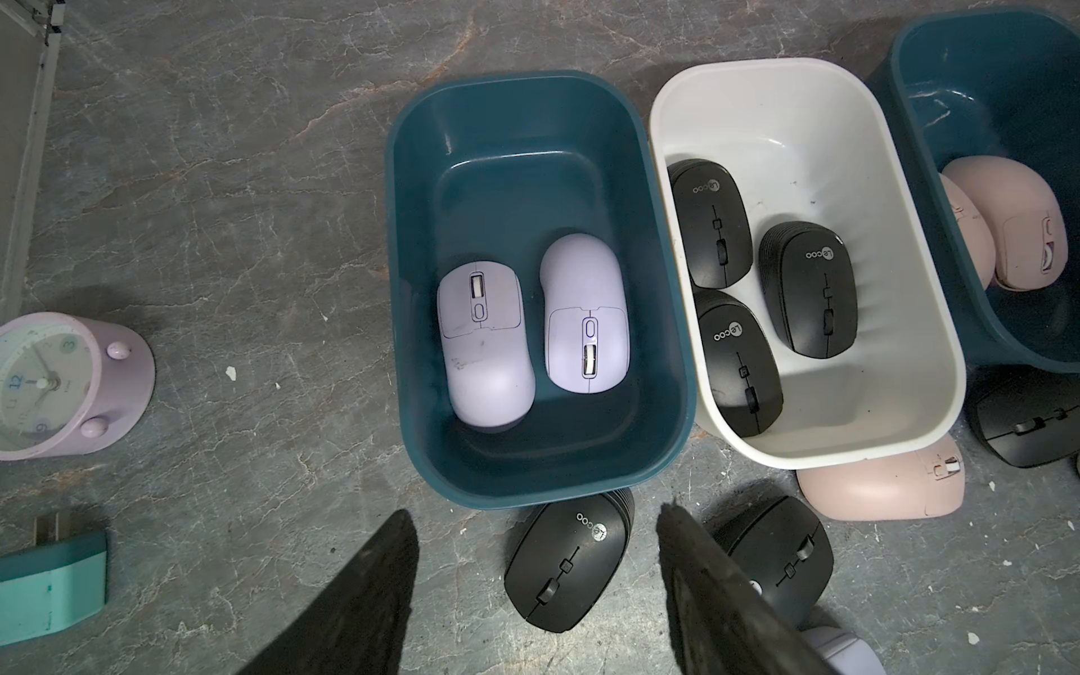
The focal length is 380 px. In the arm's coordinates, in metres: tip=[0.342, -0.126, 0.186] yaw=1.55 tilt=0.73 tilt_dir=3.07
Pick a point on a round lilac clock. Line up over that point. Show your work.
Round lilac clock: at (95, 364)
Spot straight below the gripper: (530, 475)
Gap right in the picture ~ -0.265 m
Gap up in the picture ~ 0.062 m
Picture right, in the arm's axes = (cos(yaw), sin(yaw)) = (cos(1.55), sin(1.55)) = (0.021, 1.000)
Picture up, in the arm's axes = (-sin(yaw), cos(yaw)) = (-1.000, 0.021)
Move = gap right * picture right + gap up * picture up = -0.265 * (0.021, 1.000) + 0.062 * (-1.000, 0.021) = (-0.068, -0.264) m
Goal = tip + move = (0.342, -0.126) + (-0.068, -0.264) = (0.274, -0.390) m
Distance to move = sqrt((-0.068)**2 + (-0.264)**2) = 0.273 m
Lined up already (within 0.02 m)? 0.273 >= 0.02, so no
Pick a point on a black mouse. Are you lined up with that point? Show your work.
Black mouse: at (804, 263)
Spot straight below the gripper: (530, 475)
Gap right in the picture ~ 0.194 m
Gap up in the picture ~ 0.130 m
Picture right, in the arm's axes = (cos(yaw), sin(yaw)) = (cos(1.55), sin(1.55)) = (0.021, 1.000)
Picture up, in the arm's axes = (-sin(yaw), cos(yaw)) = (-1.000, 0.021)
Move = gap right * picture right + gap up * picture up = 0.194 * (0.021, 1.000) + 0.130 * (-1.000, 0.021) = (-0.126, 0.197) m
Goal = tip + move = (0.342, -0.126) + (-0.126, 0.197) = (0.216, 0.071) m
Distance to move = sqrt((-0.126)**2 + 0.197**2) = 0.234 m
Lined up (within 0.02 m)? 0.234 >= 0.02, so no
